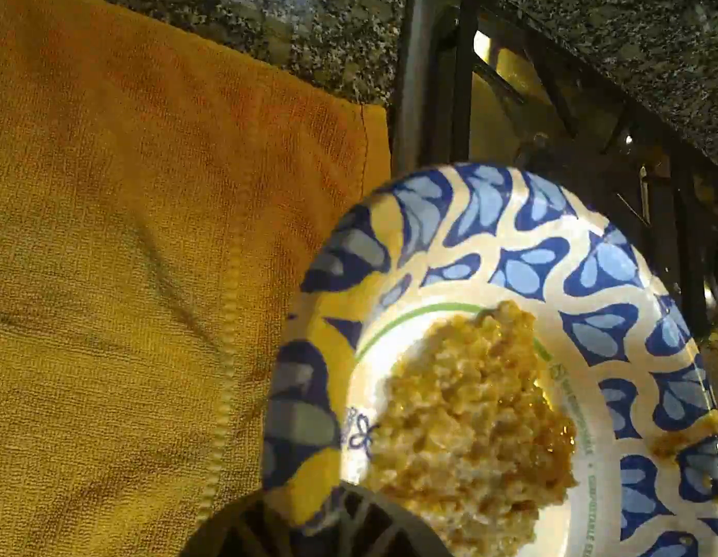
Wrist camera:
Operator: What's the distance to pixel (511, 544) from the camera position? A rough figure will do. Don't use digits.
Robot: Seventeen centimetres
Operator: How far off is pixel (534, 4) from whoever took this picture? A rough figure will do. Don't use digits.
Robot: Forty-nine centimetres
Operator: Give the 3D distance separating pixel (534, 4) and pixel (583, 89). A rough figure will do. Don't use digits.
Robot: Ten centimetres
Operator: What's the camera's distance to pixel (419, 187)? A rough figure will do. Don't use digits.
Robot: Fifteen centimetres
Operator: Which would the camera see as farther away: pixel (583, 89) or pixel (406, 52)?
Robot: Pixel (583, 89)
